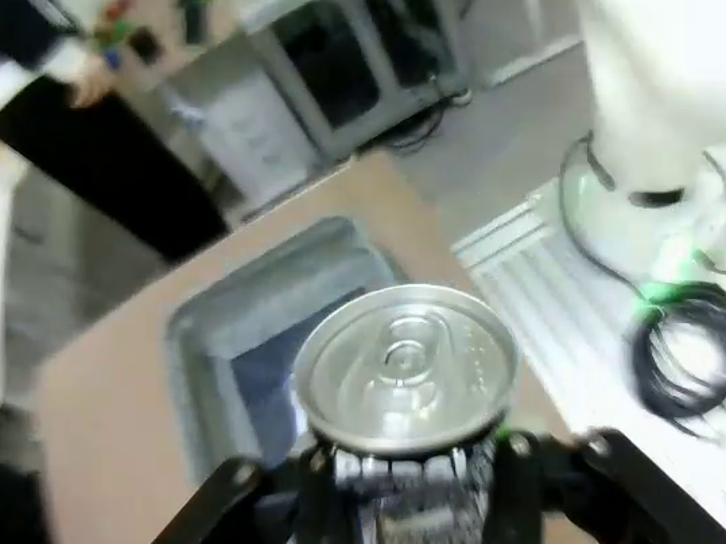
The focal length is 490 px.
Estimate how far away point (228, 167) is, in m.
1.612
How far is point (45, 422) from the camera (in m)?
0.520
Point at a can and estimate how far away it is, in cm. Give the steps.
Position in the image: (407, 373)
Endpoints: (298, 397), (517, 346)
Size in pixels = √((517 − 298)² + (397 − 346)²) = 225 px
Real size ≈ 5.1 cm
Distance from the camera = focal length × real size / size in pixels = 490 × 5.1 / 225 = 11.1 cm
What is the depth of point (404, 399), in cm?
10.1
